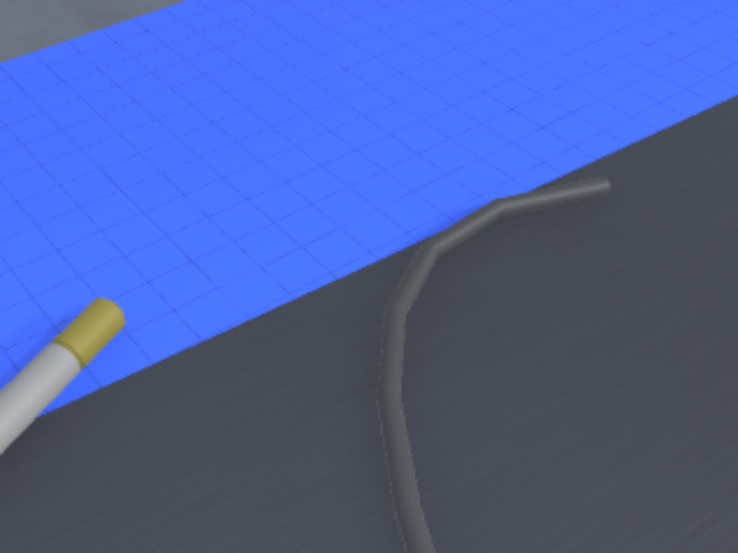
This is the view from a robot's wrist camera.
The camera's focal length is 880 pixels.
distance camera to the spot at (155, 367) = 6.1 inches
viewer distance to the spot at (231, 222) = 7.4 inches
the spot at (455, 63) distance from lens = 9.3 inches
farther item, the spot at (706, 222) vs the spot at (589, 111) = the spot at (589, 111)
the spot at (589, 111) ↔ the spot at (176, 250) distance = 4.2 inches
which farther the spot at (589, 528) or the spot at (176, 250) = the spot at (176, 250)
